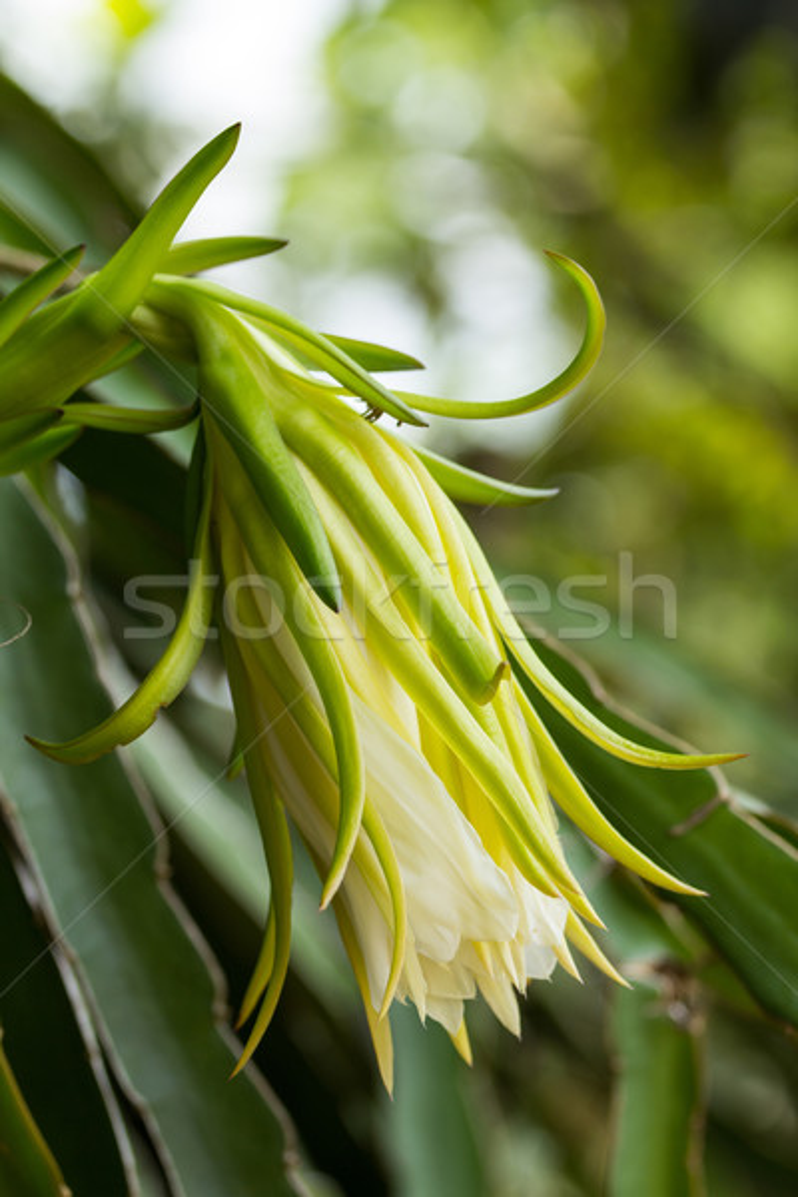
What's the camera's distance to the green sepal located at 312,657, in centimetres? Roughly is fine. Format: JSON
Answer:
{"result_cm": 33}
How long would a straight line from the curved green sepal located at 270,848 to the green sepal located at 312,657 be, in centimetres? Roughly is fine. Format: JSON
Answer:
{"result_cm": 4}
Next: the spot at 549,924 or the spot at 36,1016, which is closer to the camera? Format: JSON
Answer:
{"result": "spot at 549,924"}
